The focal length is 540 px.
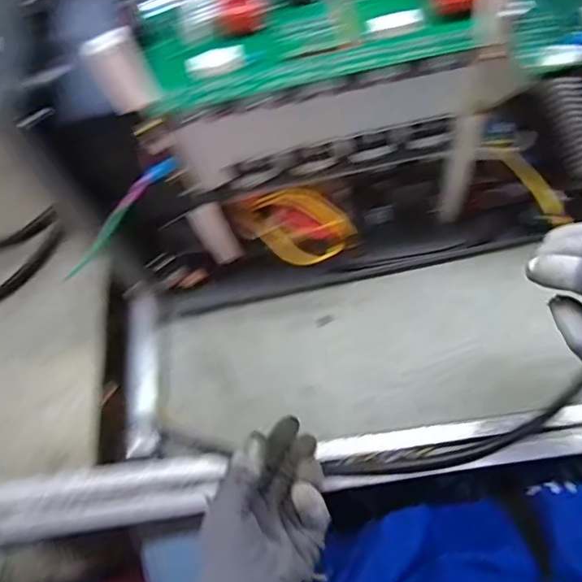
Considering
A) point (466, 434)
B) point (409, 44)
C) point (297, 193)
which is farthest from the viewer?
point (466, 434)

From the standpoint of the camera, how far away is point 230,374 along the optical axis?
520 millimetres

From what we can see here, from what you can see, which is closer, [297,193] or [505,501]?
[297,193]

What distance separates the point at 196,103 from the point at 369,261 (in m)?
0.267

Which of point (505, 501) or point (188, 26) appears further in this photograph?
point (505, 501)

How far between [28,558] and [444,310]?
43.1 cm

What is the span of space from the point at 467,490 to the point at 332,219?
315mm

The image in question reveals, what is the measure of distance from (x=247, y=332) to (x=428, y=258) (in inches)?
7.67

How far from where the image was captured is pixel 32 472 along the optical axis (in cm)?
52.4

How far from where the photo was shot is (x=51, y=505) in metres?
0.506

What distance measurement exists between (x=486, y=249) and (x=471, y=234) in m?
0.021

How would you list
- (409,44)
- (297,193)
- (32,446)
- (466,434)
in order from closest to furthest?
(409,44)
(297,193)
(466,434)
(32,446)

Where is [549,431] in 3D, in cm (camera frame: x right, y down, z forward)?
(23.3, 12.6, 46.9)

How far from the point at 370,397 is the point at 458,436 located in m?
0.086

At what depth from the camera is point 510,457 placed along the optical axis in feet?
1.540

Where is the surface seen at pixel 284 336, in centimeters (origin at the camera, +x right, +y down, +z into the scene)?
(-0.4, 4.2, 52.9)

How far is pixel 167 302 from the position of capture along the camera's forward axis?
551 millimetres

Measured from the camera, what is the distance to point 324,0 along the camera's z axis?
33.2cm

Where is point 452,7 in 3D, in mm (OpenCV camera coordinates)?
(98, -171, 303)

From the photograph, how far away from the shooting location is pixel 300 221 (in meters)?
0.449

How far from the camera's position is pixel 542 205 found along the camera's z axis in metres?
0.412

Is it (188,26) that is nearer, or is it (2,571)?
(188,26)

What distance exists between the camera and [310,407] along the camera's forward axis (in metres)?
0.504
